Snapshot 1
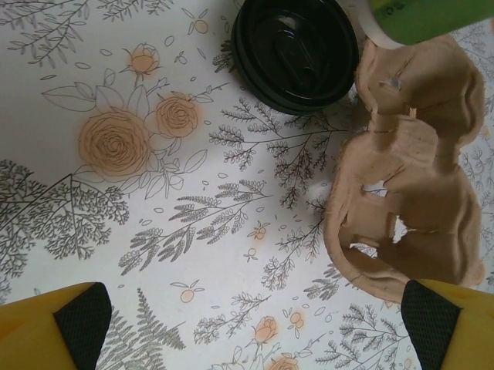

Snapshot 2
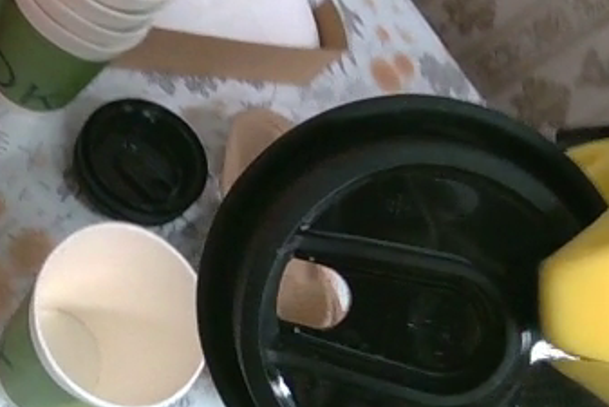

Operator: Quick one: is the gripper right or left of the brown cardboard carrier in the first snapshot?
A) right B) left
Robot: B
